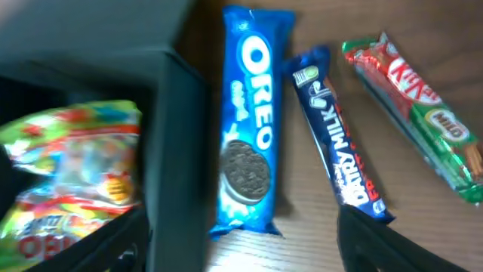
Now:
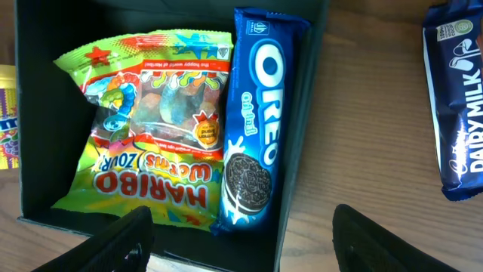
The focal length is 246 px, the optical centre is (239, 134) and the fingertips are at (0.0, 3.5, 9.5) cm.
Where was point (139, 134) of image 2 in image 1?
[64, 195]
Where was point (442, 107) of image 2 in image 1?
[319, 142]
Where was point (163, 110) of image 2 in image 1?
[83, 172]
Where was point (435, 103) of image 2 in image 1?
[316, 138]
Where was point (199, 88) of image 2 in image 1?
[112, 150]
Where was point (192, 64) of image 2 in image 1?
[105, 130]
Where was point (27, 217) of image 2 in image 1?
out of view
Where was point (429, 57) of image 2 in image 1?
[299, 98]
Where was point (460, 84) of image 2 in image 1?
[321, 119]
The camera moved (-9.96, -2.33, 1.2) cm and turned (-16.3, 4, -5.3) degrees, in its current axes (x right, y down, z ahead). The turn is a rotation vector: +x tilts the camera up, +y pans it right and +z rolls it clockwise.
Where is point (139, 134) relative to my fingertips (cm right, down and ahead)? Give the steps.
In image 1: (64, 195)
Lens distortion: small
With the camera's turn undone = (64, 195) rotated by (16.3, -4, 5.3) degrees = (39, 108)
Shift in x = 39 - 139 = -100 px
Pixels from centre = 39 - 239 = -200 px
Depth = (focal length * move right - pixels from centre * move ahead) / shift = (246 * (-9.96) - (-200) * 1.2) / (-100) = (-2450.16 - (-240)) / (-100) = -2210.16 / (-100) = 22.1 cm
Right of the camera = (x - centre x) * depth / focal length = (139 - 239) * 22.1 / 246 = -9.0 cm
Down from the camera = (y - centre y) * depth / focal length = (134 - 134) * 22.1 / 246 = 0.0 cm
Offset = (right, down, depth) - fingertips = (-9.0, 0.0, 22.1) - (0.0, 3.5, 9.5) = (-9.0, -3.5, 12.6) cm
Would closing now pinch that exact spot? no
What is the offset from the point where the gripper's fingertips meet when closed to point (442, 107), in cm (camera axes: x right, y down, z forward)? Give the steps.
In image 1: (319, 142)
Lens distortion: small
With the camera's turn undone = (319, 142) rotated by (16.3, -4, 5.3) degrees = (304, 78)
Shift in x = 304 - 442 = -138 px
Pixels from centre = 304 - 239 = 65 px
Depth = (focal length * move right - pixels from centre * move ahead) / shift = (246 * (-9.96) - 65 * 1.2) / (-138) = (-2450.16 - 78) / (-138) = -2528.16 / (-138) = 18.3 cm
Right of the camera ≈ 15.4 cm
Down from the camera ≈ -2.1 cm
Offset = (right, down, depth) - fingertips = (15.4, -2.1, 18.3) - (0.0, 3.5, 9.5) = (15.4, -5.6, 8.8) cm
Would closing now pinch that exact spot? no
